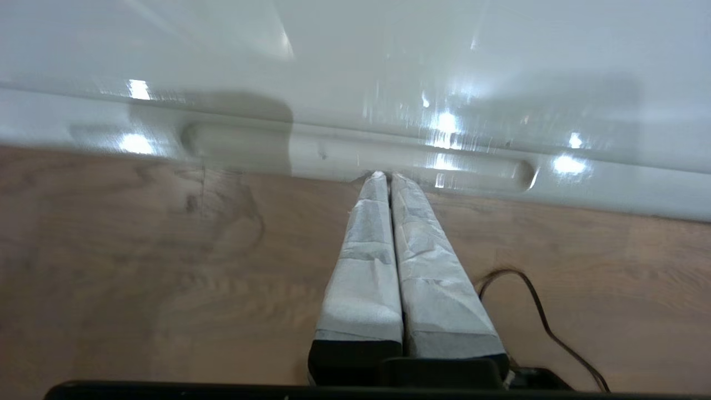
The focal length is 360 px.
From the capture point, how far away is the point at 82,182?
69.0cm

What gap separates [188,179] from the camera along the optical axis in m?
0.70

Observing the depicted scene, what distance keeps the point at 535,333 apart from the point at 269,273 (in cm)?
60.3

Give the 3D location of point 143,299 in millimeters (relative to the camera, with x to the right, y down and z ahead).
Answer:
(-435, 190, 729)

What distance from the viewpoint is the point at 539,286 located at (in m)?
0.80

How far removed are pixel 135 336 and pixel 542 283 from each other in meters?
0.87

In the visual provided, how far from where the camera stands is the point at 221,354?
75.9cm

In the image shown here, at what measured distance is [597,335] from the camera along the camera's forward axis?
0.82 m

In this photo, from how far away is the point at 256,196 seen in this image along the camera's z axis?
2.362ft

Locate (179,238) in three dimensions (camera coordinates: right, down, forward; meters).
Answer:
(-0.355, 0.065, 0.719)

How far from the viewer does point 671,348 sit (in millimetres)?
841

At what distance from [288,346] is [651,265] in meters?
0.83

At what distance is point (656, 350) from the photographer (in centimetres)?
83.9

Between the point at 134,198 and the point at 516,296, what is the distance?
2.694ft

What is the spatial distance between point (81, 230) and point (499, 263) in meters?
0.85

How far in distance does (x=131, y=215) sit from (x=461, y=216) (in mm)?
666

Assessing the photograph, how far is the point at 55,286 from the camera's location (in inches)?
28.00

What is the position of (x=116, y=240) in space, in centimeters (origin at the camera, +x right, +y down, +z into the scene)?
(-47.7, 6.9, 71.0)
